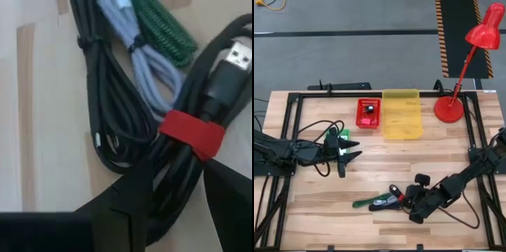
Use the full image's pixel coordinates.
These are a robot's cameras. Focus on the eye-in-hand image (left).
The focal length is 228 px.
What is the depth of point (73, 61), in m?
0.16
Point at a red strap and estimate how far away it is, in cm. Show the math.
Position in the image: (191, 134)
Edge pixels: (164, 119), (219, 146)
Span in the image = √((219 - 164)² + (146 - 119)²) = 61 px
Real span ≈ 2.9 cm
Distance from the camera = focal length × real span / span in the image = 228 × 2.9 / 61 = 10.8 cm
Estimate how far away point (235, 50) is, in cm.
11.4
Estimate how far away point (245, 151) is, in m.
0.13
